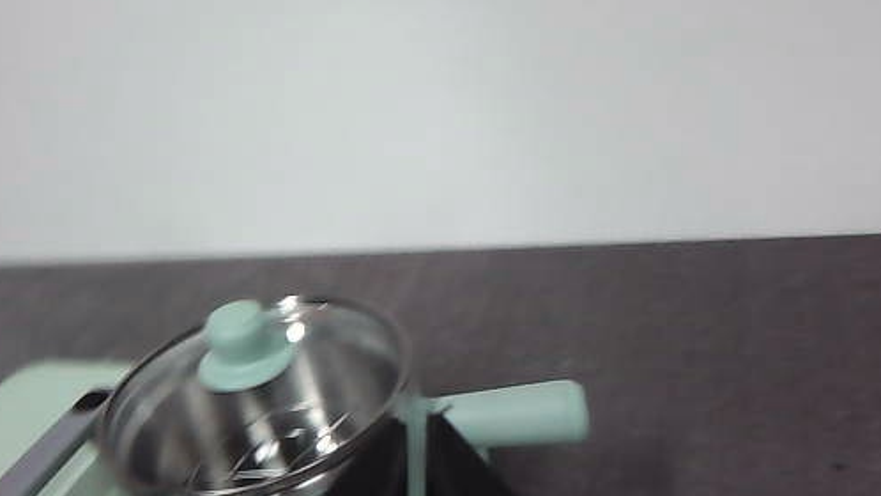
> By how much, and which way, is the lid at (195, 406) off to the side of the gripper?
Close to 12 cm to the left.
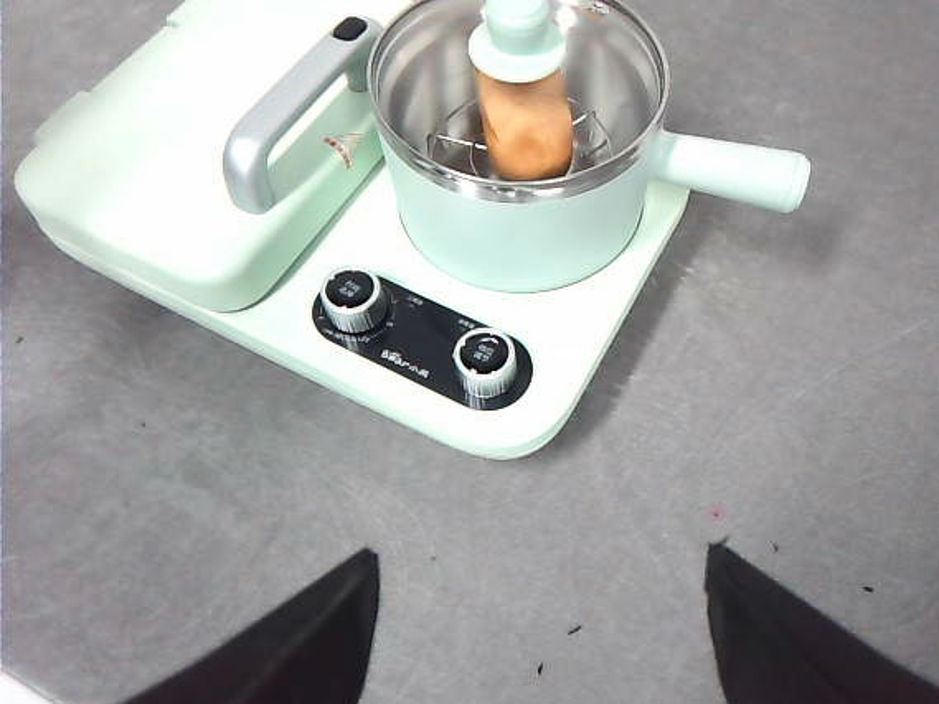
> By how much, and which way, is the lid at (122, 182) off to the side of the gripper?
Close to 24 cm to the left.
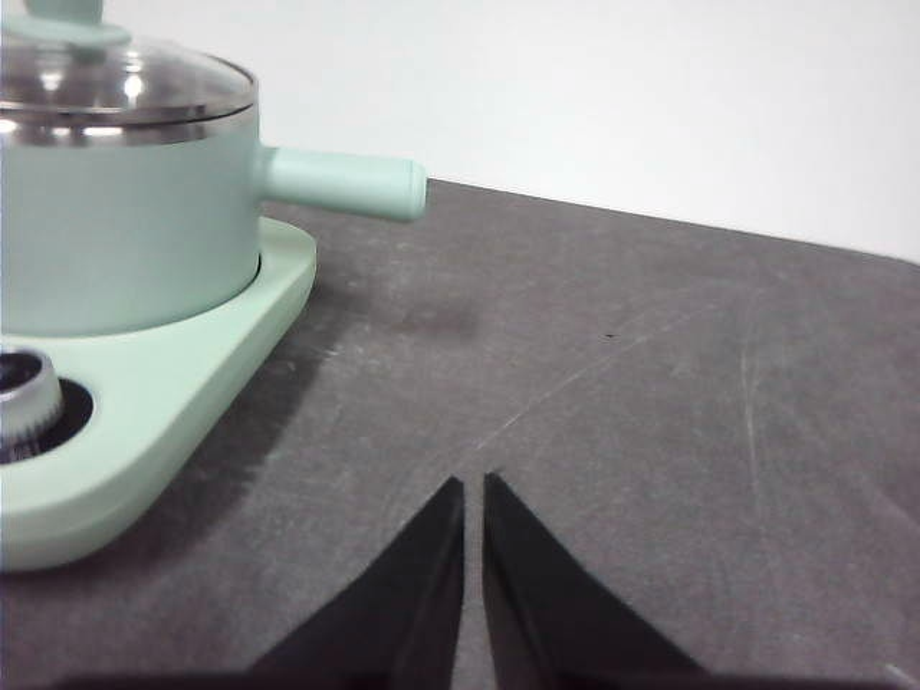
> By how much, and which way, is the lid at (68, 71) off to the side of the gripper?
Close to 16 cm to the left.
